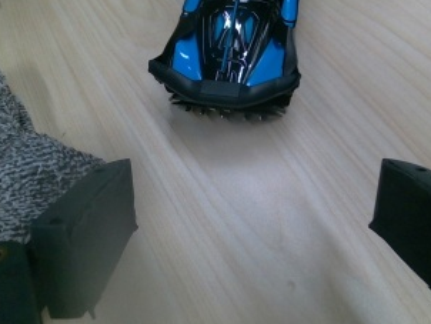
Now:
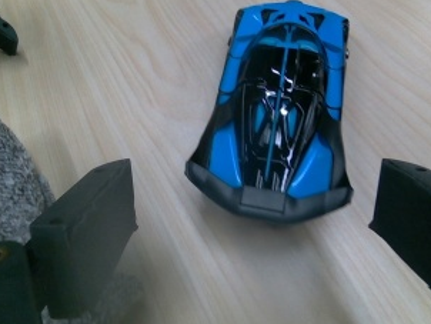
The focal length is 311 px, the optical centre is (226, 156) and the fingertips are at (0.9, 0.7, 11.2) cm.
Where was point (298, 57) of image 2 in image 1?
out of view
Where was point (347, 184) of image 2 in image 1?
[296, 72]
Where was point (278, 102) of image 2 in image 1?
[235, 11]
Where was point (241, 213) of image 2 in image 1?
[200, 99]
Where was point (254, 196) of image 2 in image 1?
[213, 86]
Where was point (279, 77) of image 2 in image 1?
out of view
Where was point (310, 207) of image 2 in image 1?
[262, 90]
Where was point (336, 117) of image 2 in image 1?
[290, 25]
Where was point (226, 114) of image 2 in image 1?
[188, 25]
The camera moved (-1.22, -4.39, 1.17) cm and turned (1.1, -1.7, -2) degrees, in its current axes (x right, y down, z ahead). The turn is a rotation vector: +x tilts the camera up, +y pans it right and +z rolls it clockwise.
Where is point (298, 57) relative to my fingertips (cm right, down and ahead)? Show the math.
Same point in image 1: out of view, so can't triangulate
Depth by eye ≈ 15.6 cm
Right of the camera = (x - centre x) * depth / focal length = (298 - 226) * 15.6 / 311 = 3.6 cm
Down from the camera = (y - centre y) * depth / focal length = (57 - 156) * 15.6 / 311 = -5.0 cm
From the fingertips = (right, down, depth) - fingertips = (3.6, -5.0, 15.6) - (0.9, 0.7, 11.2) = (2.7, -5.7, 4.4) cm
Between the fingers? no
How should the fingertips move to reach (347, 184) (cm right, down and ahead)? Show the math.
Same point in image 1: (296, 72)
Lens distortion: small
Corrected for the turn = (296, 72) rotated by (-1.1, 1.7, 2) degrees = (308, 80)
Parallax in y = 80 - 184 = -104 px
Pixels from centre = 80 - 156 = -76 px
Depth = (focal length * move down - pixels from centre * move ahead) / parallax = (311 * (-4.39) - (-76) * 1.17) / (-104) = (-1365.29 - (-88.92)) / (-104) = -1276.37 / (-104) = 12.3 cm
Right of the camera = (x - centre x) * depth / focal length = (347 - 226) * 12.3 / 311 = 4.8 cm
Down from the camera = (y - centre y) * depth / focal length = (184 - 156) * 12.3 / 311 = 1.1 cm
From the fingertips = (right, down, depth) - fingertips = (4.8, 1.1, 12.3) - (0.9, 0.7, 11.2) = (3.9, 0.4, 1.1) cm
Between the fingers? maybe
